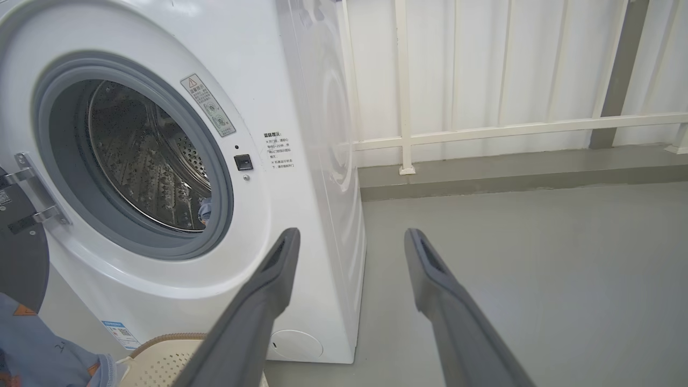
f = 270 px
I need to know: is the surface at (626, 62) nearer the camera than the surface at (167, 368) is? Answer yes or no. no
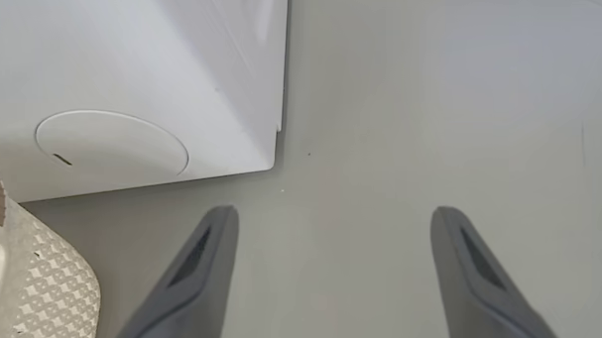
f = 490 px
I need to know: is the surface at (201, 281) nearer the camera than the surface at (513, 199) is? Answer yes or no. yes
